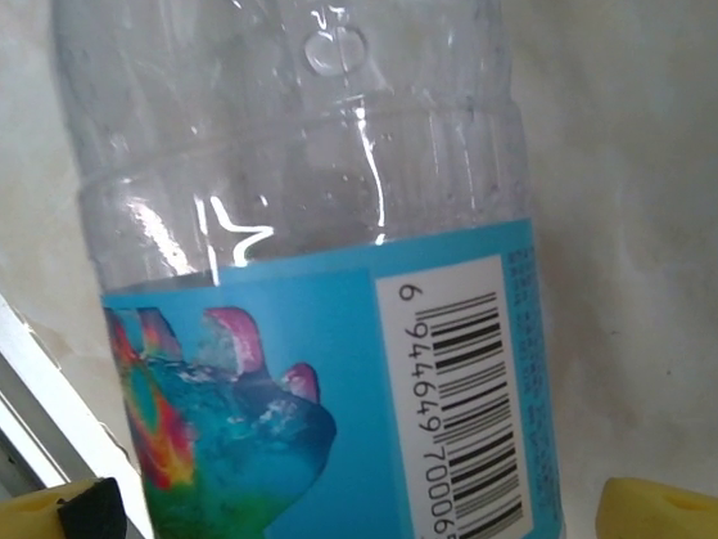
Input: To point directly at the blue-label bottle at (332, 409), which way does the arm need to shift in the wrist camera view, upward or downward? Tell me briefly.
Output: Looks like up.
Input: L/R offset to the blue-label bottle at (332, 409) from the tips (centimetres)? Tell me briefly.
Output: 0.4 cm left, roughly.
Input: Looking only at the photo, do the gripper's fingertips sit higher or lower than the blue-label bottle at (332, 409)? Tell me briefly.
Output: In the photo, the gripper's fingertips appear lower than the blue-label bottle at (332, 409).
